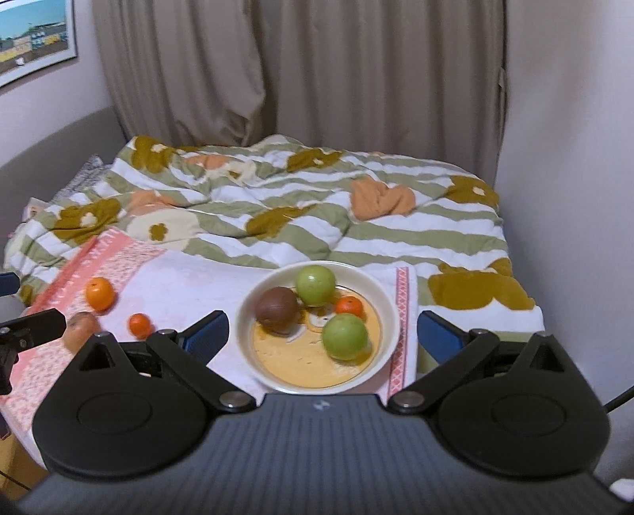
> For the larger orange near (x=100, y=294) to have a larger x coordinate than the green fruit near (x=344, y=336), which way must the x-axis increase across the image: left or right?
Left
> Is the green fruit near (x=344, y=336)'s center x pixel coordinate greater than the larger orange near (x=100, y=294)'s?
Yes
